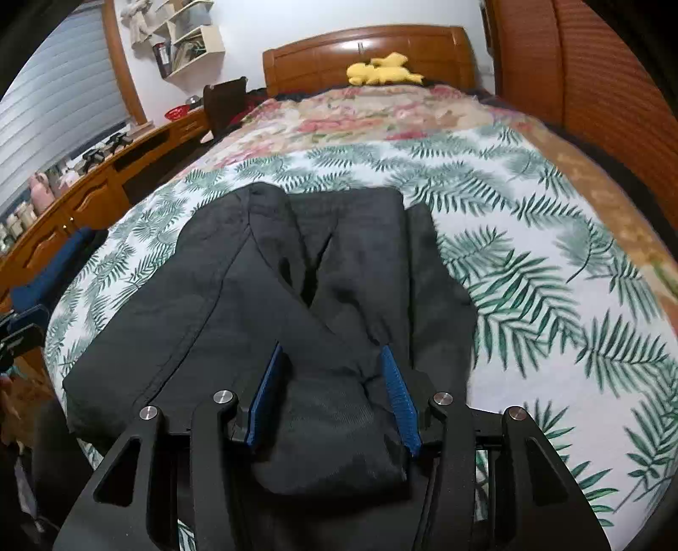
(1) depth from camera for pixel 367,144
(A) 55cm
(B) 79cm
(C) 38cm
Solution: A
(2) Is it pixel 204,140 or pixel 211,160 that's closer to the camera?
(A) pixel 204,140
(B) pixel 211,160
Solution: B
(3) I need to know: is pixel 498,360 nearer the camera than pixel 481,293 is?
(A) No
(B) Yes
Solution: B
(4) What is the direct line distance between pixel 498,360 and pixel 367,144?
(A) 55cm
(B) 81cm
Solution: A
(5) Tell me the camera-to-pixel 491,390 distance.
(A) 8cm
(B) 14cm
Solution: B
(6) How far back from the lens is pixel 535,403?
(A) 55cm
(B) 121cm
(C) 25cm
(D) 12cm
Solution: D
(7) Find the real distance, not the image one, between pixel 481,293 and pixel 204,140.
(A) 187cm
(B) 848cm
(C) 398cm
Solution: A
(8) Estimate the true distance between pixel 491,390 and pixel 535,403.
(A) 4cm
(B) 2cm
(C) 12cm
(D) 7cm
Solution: A
